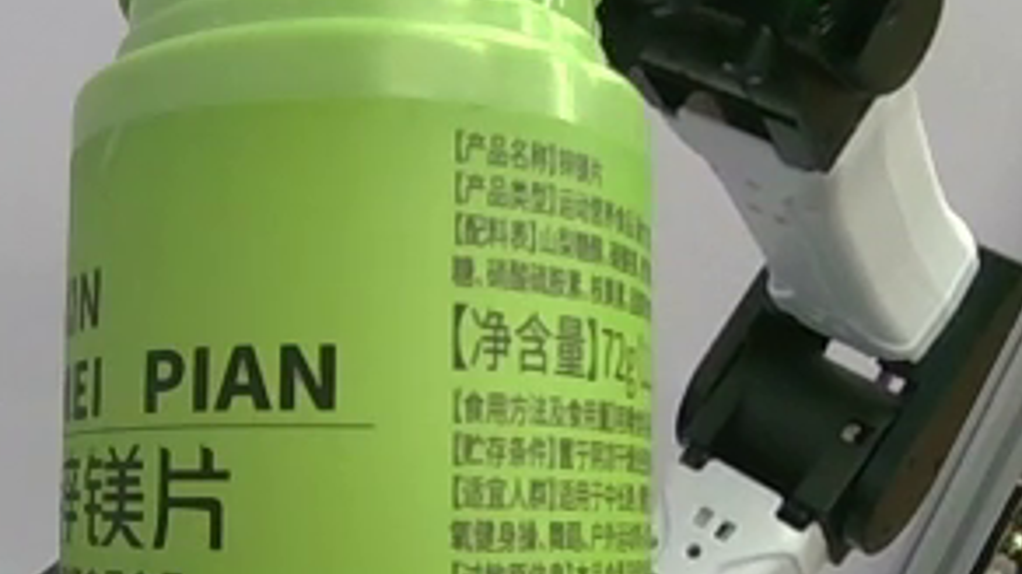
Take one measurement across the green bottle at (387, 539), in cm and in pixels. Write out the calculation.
Real size ≈ 4.6 cm
Edges: (64, 538), (649, 541)
Size in pixels = sqrt((649 - 64)^2 + (541 - 538)^2) = 585 px
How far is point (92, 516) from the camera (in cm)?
10.3
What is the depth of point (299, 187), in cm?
9.6
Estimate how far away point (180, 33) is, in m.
0.104
